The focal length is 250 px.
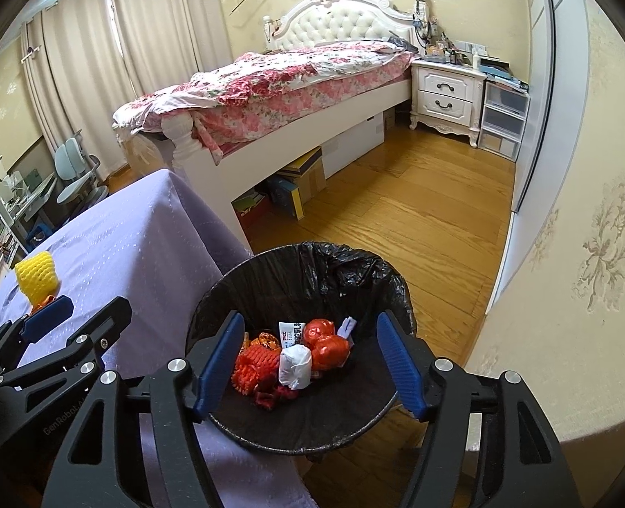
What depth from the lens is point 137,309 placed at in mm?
177

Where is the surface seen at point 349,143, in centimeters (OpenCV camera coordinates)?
(19.8, -59.3, 125.5)

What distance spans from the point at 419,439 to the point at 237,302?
580 millimetres

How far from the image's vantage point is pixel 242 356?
30.4cm

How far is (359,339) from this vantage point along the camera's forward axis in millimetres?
319

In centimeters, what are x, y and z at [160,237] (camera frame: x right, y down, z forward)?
(-17.2, -1.9, 24.9)

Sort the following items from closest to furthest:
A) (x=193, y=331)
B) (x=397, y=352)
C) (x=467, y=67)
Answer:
1. (x=397, y=352)
2. (x=193, y=331)
3. (x=467, y=67)

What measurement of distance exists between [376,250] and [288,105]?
643mm

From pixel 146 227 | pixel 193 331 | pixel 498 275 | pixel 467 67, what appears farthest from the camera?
pixel 467 67

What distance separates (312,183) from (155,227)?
948mm

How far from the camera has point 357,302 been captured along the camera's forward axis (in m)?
0.317

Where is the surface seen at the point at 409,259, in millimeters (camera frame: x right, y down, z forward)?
(355, 19, 879)

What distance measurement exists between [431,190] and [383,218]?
1.122 feet

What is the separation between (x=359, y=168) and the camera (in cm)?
132.3

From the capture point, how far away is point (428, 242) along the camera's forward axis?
91.5cm

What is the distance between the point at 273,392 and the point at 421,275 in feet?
2.300

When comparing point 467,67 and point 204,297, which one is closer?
point 204,297

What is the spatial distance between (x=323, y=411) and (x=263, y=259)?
21.9 cm

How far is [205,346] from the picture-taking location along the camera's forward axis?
8.2cm

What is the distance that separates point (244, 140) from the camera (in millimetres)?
756

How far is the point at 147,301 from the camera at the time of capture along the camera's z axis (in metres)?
0.197

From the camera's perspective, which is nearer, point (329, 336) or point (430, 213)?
point (329, 336)

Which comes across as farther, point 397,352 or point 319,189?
point 319,189
